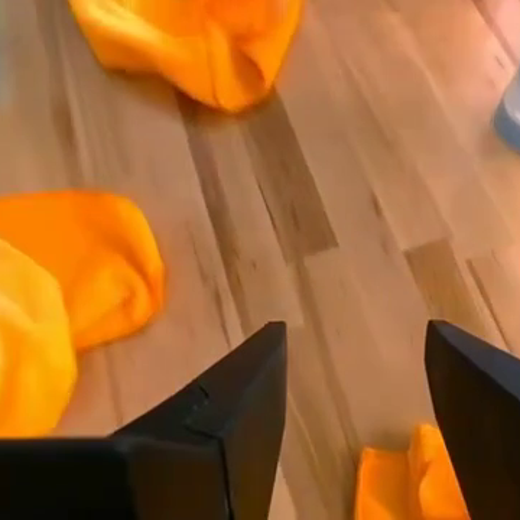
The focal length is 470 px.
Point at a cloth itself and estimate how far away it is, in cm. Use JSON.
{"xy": [205, 42], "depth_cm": 40.1}
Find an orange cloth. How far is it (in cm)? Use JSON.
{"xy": [408, 490], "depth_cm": 29.2}
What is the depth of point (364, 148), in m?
0.40
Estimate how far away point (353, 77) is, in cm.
43.0
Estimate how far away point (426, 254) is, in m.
0.36
